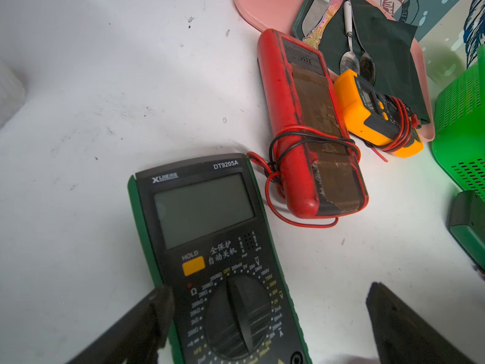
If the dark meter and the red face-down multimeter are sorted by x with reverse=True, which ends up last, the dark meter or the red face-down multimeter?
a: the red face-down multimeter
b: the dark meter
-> b
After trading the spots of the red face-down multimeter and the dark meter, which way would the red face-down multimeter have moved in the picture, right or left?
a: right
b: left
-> b
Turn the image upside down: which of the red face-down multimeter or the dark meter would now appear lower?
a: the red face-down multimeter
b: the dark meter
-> a
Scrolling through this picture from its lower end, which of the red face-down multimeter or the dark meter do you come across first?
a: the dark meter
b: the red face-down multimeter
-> a
